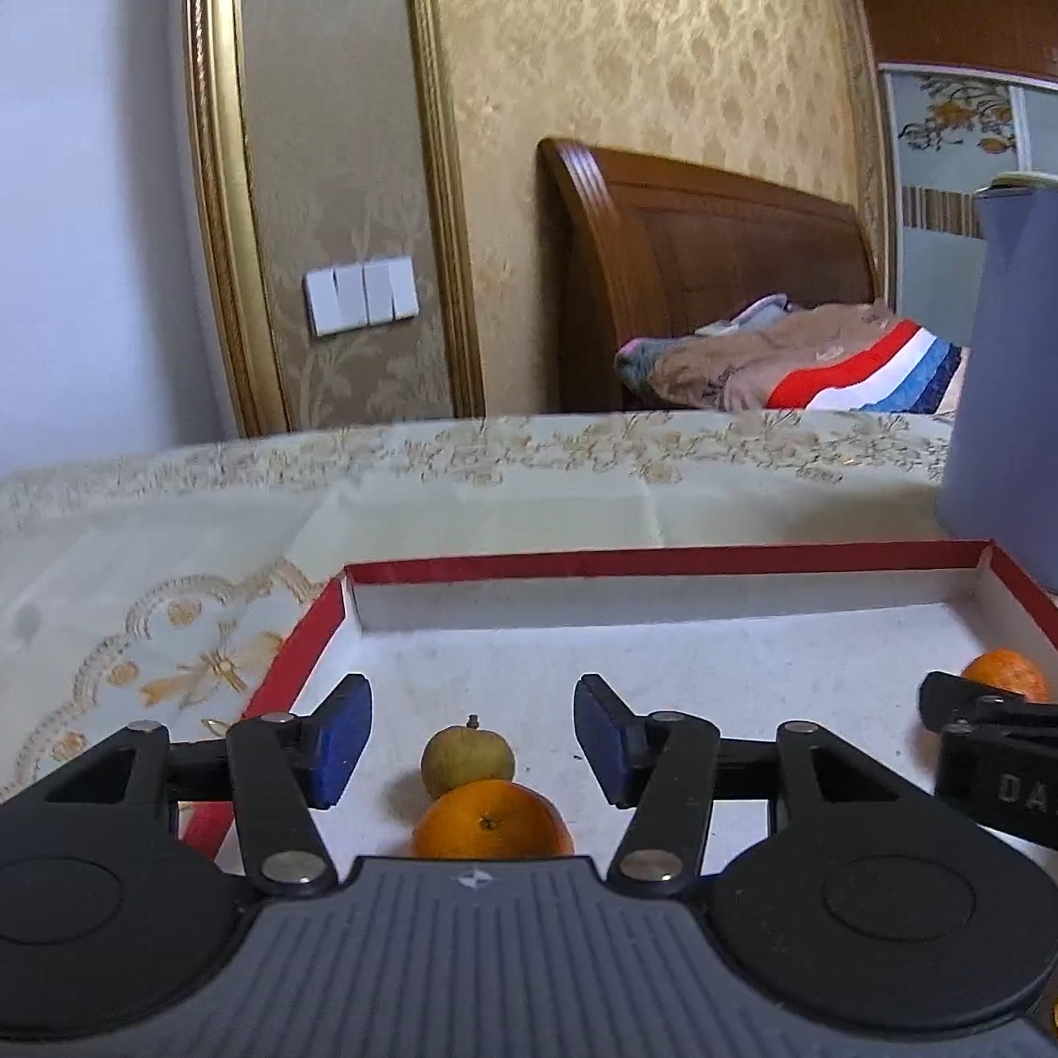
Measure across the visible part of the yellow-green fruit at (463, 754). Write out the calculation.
Actual size: about 2.8 cm
Edges: (421, 765), (507, 743)
Size in the image = sqrt((507 - 421)^2 + (765 - 743)^2) = 89 px
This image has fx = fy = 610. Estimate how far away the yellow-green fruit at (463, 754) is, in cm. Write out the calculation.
Distance = focal length * actual size / size in the image = 610 * 2.8 / 89 = 19.2 cm
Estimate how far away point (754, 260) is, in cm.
137.4
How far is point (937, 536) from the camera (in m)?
0.30
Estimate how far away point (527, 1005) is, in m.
0.04
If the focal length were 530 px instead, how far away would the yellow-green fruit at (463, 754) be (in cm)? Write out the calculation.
Distance = focal length * actual size / size in the image = 530 * 2.8 / 89 = 16.7 cm
